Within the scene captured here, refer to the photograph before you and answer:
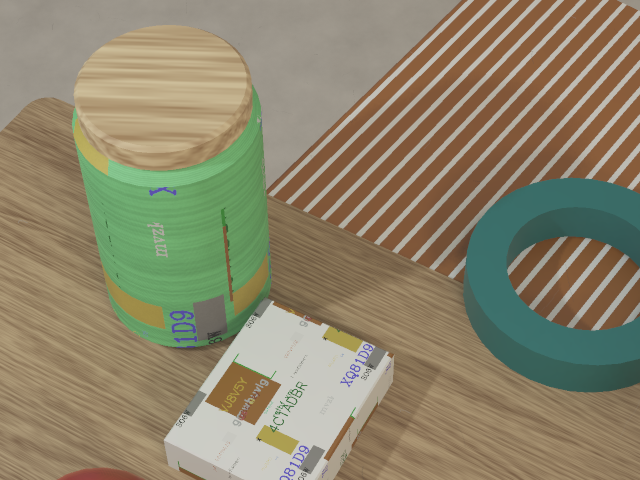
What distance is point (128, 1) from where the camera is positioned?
7.034 feet

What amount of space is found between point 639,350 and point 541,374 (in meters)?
0.047

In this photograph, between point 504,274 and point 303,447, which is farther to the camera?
point 504,274

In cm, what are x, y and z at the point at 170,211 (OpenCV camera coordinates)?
(-6.4, -1.2, 61.0)

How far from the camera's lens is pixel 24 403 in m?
0.681

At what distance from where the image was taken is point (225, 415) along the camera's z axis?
646mm

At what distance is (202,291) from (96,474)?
0.355 ft

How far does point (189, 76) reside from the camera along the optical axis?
2.001ft

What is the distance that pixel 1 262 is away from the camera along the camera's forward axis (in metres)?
0.734

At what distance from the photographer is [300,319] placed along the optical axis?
679 millimetres

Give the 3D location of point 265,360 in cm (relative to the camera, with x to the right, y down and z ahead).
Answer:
(-2.6, 5.6, 66.5)

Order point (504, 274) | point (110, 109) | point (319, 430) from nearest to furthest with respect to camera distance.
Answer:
point (110, 109)
point (319, 430)
point (504, 274)

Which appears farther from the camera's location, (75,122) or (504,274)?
(504,274)

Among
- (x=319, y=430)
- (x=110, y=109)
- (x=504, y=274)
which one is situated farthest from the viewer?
(x=504, y=274)

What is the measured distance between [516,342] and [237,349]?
0.132m

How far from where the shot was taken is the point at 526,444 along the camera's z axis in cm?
66.4

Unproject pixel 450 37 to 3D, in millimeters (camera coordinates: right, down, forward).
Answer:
(77, -120, 837)

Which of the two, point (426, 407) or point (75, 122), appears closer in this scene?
point (75, 122)

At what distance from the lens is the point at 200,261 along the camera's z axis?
2.104 feet

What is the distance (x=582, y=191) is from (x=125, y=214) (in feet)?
0.806

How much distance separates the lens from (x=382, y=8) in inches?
83.79

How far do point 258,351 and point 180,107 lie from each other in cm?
13.2

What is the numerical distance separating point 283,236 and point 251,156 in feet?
0.426
